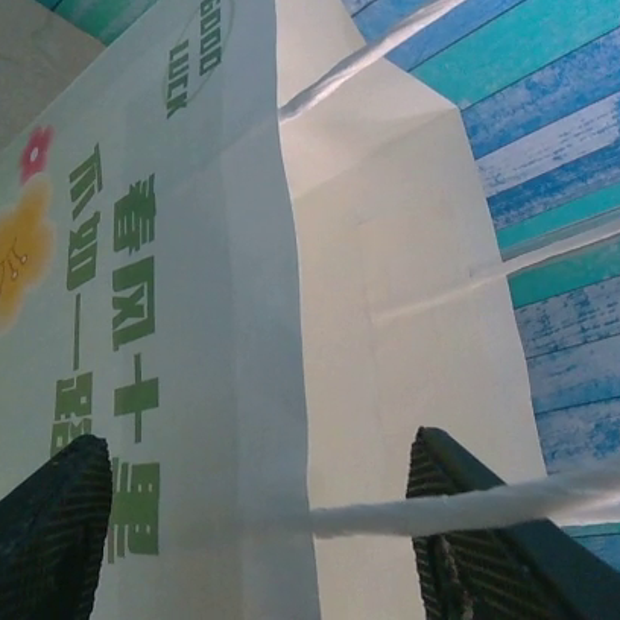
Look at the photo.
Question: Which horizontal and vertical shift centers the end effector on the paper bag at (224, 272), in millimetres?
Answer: Left: 7 millimeters / up: 15 millimeters

